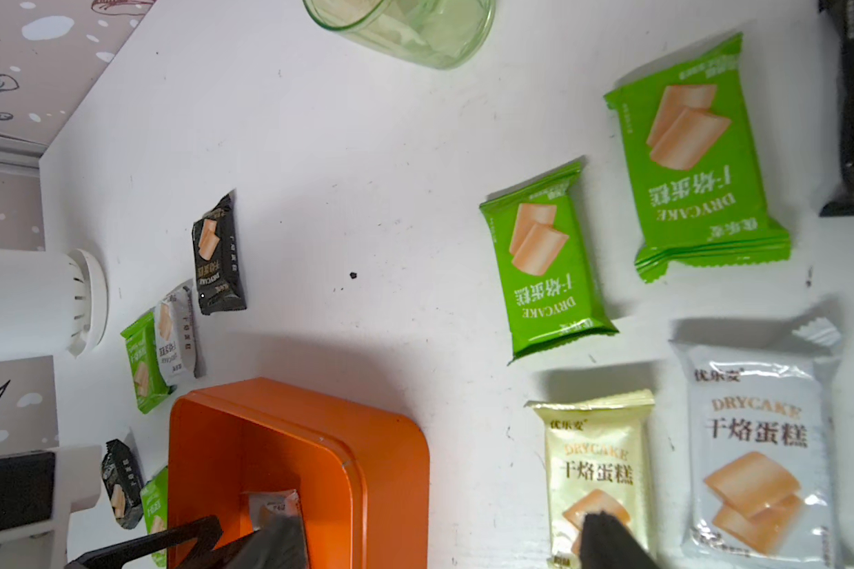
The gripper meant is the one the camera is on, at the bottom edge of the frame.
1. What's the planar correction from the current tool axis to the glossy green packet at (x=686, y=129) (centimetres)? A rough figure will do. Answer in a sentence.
In its own frame, the gripper should go toward the glossy green packet at (x=686, y=129) by 10 cm to the right and 5 cm up.
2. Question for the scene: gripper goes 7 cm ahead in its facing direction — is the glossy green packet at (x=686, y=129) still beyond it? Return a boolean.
true
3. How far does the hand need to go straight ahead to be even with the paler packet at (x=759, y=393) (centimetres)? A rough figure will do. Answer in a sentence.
Counting only the direction the gripper points, the paler packet at (x=759, y=393) is ahead of the jaw tips by 7 cm.
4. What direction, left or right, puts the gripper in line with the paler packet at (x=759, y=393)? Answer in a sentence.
Relative to the end effector, the paler packet at (x=759, y=393) falls on the right.
